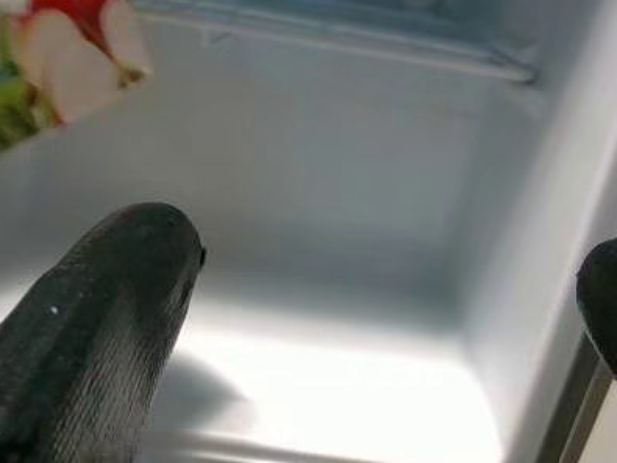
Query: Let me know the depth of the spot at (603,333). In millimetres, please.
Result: Approximately 95 mm.
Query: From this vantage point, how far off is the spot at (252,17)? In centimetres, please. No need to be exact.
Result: The spot at (252,17) sits about 40 cm away.
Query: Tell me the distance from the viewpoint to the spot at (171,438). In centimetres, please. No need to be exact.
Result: Depth: 33 cm.
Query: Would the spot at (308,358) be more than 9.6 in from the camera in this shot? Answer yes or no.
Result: Yes.
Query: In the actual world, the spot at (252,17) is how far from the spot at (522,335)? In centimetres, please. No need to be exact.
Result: About 25 cm.
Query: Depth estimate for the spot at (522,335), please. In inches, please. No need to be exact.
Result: That's 13 in.
